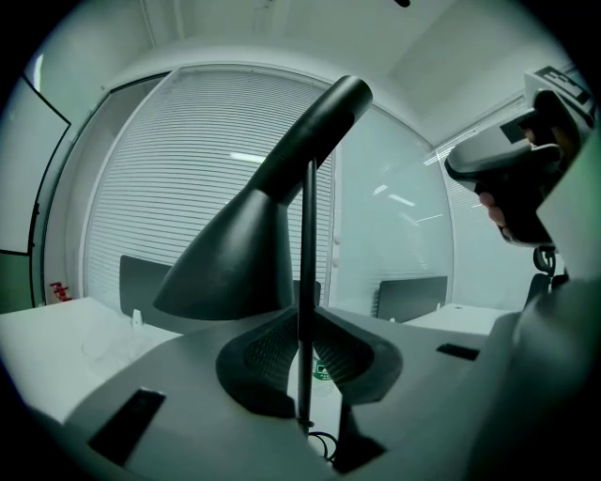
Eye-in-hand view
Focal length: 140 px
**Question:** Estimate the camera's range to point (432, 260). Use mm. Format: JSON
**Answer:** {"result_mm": 773}

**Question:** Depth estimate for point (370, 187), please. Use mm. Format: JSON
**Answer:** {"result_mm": 676}

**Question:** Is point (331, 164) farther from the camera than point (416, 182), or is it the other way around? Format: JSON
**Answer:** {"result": "point (416, 182)"}

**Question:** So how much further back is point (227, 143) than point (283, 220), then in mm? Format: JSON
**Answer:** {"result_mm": 376}

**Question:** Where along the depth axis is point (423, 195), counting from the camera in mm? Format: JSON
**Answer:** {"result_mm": 817}

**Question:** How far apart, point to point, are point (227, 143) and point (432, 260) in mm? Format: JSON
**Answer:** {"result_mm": 1375}

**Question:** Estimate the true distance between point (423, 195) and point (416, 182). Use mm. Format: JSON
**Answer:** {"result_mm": 113}

